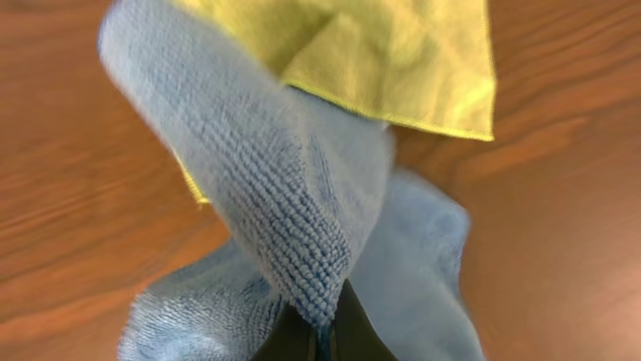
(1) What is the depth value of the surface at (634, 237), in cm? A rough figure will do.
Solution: I'd say 24 cm.
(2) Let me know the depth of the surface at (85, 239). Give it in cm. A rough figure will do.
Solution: Roughly 23 cm from the viewpoint.
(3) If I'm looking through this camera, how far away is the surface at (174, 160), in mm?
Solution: The camera is 242 mm from the surface at (174, 160).
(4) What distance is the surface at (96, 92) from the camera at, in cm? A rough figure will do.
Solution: Roughly 25 cm.
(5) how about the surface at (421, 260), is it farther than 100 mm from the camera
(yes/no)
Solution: Yes
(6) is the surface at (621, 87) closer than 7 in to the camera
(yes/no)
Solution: No
